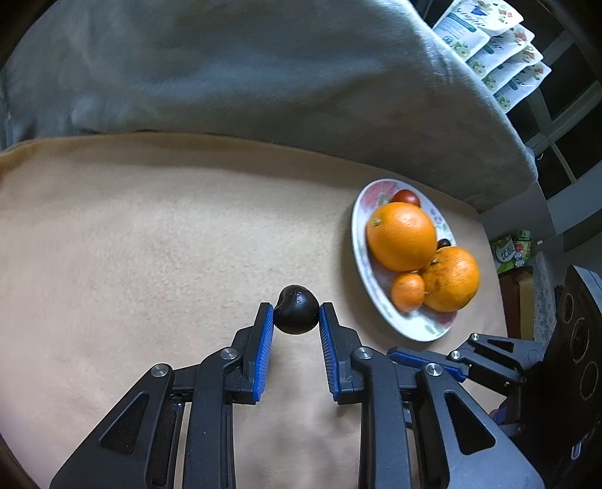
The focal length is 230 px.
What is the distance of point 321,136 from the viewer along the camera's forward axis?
195mm

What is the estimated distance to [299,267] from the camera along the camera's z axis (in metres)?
0.193

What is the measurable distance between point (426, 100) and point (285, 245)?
0.628 ft

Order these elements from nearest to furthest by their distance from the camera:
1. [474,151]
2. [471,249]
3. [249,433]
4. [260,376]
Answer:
[260,376], [249,433], [474,151], [471,249]

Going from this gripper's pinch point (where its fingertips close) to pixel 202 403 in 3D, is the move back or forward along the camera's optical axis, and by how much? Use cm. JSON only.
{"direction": "back", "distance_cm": 7.7}

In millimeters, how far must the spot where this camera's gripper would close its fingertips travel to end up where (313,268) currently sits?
72

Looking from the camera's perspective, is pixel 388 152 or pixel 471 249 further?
pixel 471 249

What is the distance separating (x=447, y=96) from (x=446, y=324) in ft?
0.770

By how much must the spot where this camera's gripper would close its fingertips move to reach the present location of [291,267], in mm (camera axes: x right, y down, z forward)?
(-4, -21, 60)

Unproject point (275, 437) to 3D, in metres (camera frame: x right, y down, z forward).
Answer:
(-0.016, 0.142, 0.133)

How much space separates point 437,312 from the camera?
0.213m

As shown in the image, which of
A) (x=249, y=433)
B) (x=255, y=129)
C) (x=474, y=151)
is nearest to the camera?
(x=249, y=433)

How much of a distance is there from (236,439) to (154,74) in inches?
10.70

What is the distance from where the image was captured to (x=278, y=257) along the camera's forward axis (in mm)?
189

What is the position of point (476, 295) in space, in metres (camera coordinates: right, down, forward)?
(0.299, 0.075, 0.293)

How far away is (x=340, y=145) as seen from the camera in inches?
8.29

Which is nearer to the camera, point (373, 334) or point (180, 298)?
point (180, 298)

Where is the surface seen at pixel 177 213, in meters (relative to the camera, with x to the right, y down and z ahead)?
(-0.096, -0.029, 0.169)

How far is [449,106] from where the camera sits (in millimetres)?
163

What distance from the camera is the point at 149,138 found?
6.60 inches

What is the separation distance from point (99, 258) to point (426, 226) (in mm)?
275

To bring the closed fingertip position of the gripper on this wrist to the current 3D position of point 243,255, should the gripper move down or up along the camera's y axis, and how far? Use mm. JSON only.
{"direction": "up", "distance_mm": 31}

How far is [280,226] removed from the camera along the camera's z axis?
0.201m

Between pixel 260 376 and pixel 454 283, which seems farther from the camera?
pixel 454 283

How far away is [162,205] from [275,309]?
5.03 inches

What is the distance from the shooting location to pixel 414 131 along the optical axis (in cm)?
20.0

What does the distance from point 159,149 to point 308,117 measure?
0.140 metres
